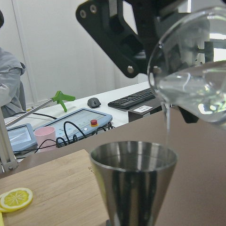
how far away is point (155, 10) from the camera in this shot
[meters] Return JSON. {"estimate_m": 0.129}
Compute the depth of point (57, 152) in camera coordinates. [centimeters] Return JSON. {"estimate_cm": 59.7}
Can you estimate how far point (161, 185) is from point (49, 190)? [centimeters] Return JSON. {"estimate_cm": 38.3}
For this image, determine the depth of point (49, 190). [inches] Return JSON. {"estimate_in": 17.2}
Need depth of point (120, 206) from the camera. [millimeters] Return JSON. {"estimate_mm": 112}
